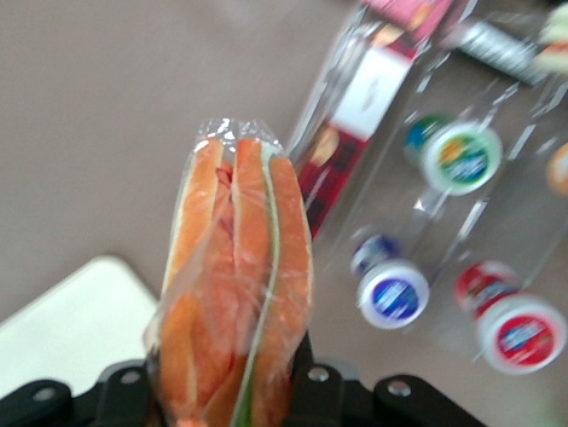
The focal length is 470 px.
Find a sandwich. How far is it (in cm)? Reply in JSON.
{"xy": [236, 282], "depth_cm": 13.9}
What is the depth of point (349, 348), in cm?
60.9
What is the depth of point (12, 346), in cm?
63.8
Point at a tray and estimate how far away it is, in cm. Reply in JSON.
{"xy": [46, 348], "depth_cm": 63.5}
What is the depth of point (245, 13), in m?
0.51
